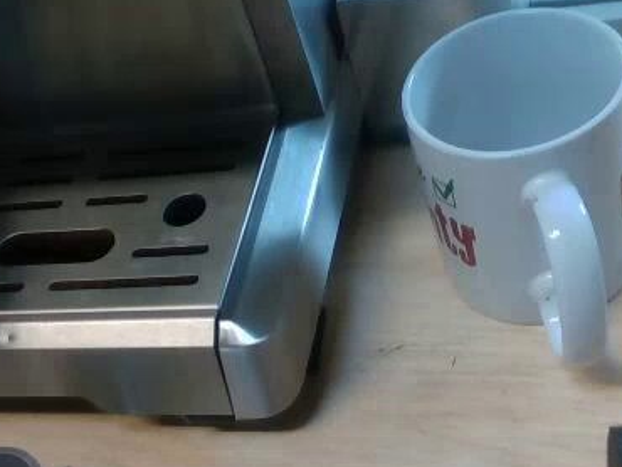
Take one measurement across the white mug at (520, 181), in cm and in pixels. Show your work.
Actual size ≈ 12.0 cm
Opposite edges: (516, 11), (525, 322)
Apparent size = √((525 - 516)² + (322 - 11)²) = 311 px
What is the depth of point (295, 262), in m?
0.399
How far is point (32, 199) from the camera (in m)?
0.458
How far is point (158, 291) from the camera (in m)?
0.398
